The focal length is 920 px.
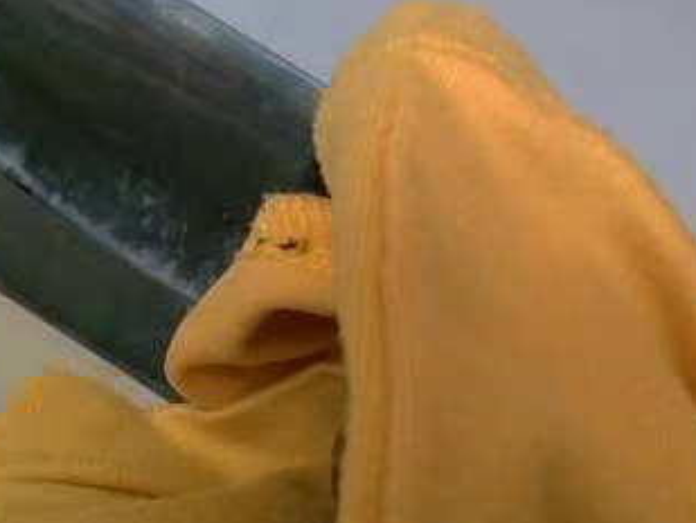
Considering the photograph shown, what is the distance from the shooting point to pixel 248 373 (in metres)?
0.10

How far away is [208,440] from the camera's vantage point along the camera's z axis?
0.322 ft

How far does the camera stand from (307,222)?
9.2 centimetres

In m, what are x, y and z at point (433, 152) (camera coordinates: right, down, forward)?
(0.006, -0.007, 0.063)

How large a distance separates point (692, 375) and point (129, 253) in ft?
1.16

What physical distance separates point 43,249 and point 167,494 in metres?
0.33

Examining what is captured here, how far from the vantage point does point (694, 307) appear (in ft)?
0.20

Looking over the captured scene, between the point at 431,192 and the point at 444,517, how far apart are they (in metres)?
0.02

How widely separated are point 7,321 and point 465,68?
1.230ft

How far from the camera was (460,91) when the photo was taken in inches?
2.57

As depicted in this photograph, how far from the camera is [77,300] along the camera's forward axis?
0.39m

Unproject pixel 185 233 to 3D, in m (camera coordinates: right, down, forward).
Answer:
(-0.065, -0.011, 0.392)

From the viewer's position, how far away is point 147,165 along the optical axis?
40.8cm

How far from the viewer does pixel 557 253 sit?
0.06 meters

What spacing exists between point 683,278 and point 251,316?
0.153 ft

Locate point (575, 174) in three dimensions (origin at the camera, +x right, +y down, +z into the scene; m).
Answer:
(0.016, -0.006, 0.063)

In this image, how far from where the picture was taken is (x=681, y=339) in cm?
6.1
